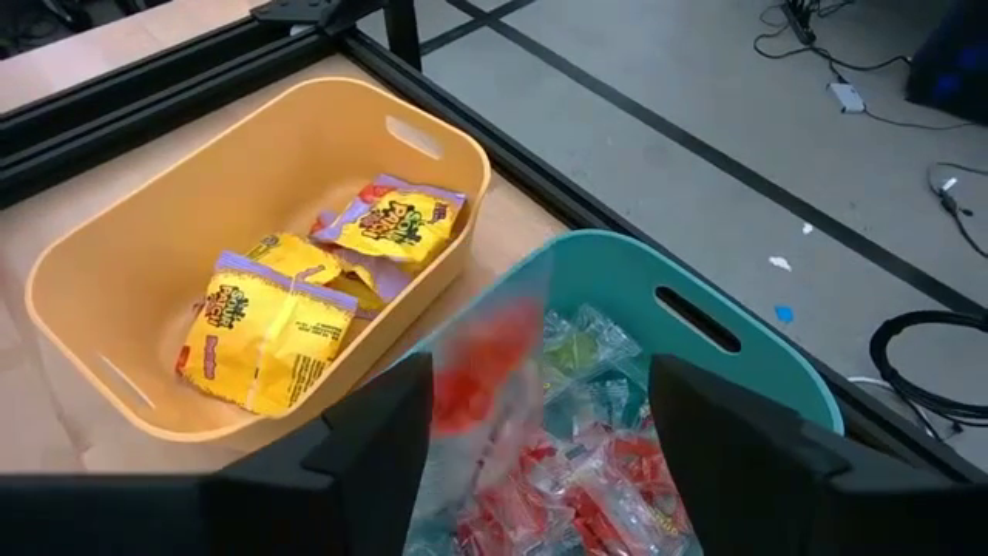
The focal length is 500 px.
**Question:** Quick one: lateral offset from the jaws to the yellow candy packet at (x=272, y=318)? Roughly is fine.
**Answer:** 13 cm to the left

**Question:** From the tips of the fingers, how far is it to the teal bin at (x=598, y=269)? Roughly is fine.
**Answer:** 15 cm

**Question:** is the gripper right of the yellow bin at (x=118, y=278)
(Y/N)
**Answer:** Y

**Question:** From this vantage point, how far off is the yellow bin at (x=118, y=278)? Roughly is fine.
**Answer:** 26 cm

**Question:** How much more forward travel do the fingers need to be level with the yellow candy packet at (x=272, y=318)? Roughly is fine.
**Answer:** 14 cm

